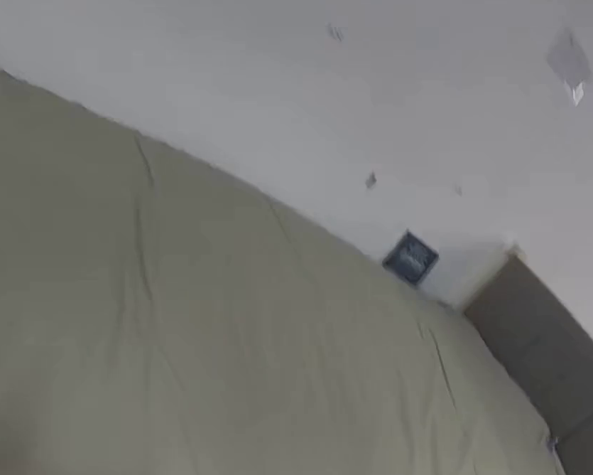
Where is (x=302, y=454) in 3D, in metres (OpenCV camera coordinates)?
(0.011, 0.223, 0.378)

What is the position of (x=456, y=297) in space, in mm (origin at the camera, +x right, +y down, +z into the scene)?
(622, 204, 1492)

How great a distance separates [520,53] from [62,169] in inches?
51.25

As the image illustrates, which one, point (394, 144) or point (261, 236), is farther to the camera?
point (394, 144)

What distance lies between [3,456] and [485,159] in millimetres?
1414

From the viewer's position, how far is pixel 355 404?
1.723ft

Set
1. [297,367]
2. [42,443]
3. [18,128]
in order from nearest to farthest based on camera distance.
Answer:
[42,443], [297,367], [18,128]

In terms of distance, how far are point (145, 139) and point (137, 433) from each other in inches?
34.04

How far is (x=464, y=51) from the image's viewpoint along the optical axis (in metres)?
1.098

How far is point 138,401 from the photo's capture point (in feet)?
1.000

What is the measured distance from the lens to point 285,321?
1.946 ft

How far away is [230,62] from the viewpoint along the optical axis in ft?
3.304

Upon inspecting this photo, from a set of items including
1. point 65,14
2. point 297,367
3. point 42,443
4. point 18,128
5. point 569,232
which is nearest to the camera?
point 42,443

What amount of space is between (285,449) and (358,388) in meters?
0.226

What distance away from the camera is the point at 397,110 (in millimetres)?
1149

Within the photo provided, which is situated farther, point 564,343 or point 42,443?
point 564,343

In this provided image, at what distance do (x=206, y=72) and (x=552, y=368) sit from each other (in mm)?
1247

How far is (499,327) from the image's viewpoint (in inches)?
48.72

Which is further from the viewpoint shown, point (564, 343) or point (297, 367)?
point (564, 343)

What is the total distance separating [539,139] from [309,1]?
872 millimetres

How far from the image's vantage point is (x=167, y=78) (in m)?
0.987

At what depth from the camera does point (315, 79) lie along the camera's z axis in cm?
107.2

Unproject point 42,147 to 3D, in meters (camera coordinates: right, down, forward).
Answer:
(-0.419, -0.179, 0.598)
